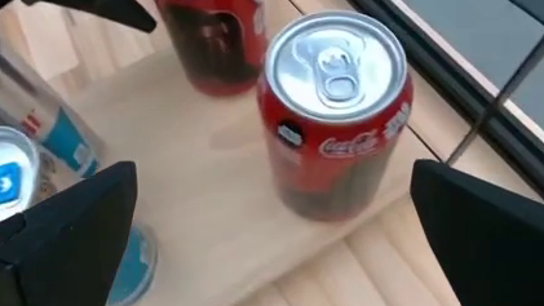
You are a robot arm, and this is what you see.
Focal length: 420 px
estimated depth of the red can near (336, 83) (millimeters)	162
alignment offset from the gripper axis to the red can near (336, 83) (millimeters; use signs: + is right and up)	(27, 6)
